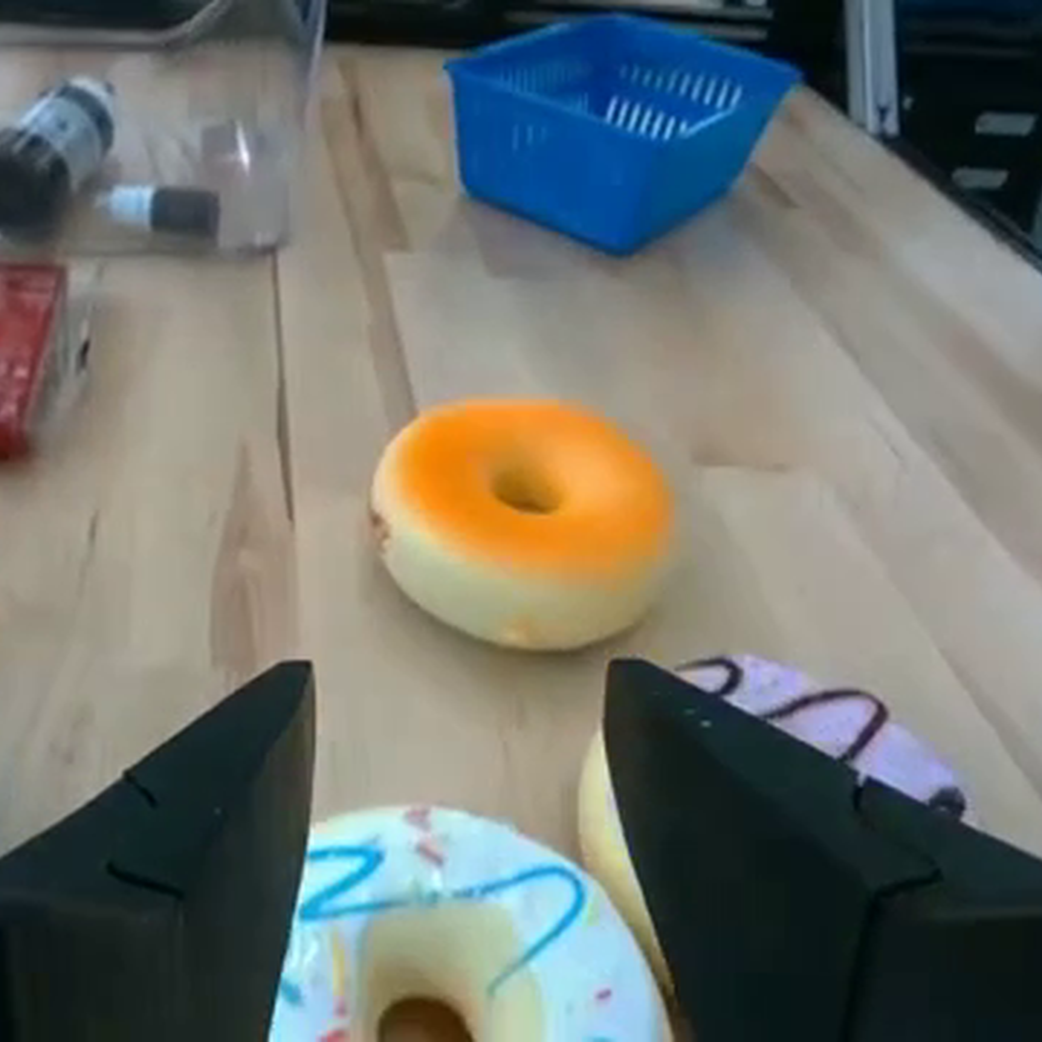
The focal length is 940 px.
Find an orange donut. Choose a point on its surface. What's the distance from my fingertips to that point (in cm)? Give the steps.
Where the fingertips would meet: pixel (468, 693), depth ≈ 11.0 cm
Orange donut: pixel (531, 568), depth ≈ 22.6 cm
Forward = object depth − fingertip depth = 22.6 − 11.0 = 11.6 cm
Right of the fingertips ≈ 2.6 cm
Down from the fingertips ≈ -1.0 cm
Total distance = √(forward² + right² + down²) = √(11.6² + 2.6² + (-1.0)²) = 11.9 cm
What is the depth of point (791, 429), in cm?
32.8
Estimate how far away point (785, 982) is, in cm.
6.9
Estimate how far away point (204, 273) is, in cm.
37.0
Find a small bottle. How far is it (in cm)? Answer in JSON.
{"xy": [36, 160], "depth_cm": 34.5}
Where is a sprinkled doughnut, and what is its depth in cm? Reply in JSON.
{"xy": [832, 719], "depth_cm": 20.0}
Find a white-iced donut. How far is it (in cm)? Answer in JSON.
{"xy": [452, 916], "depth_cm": 16.3}
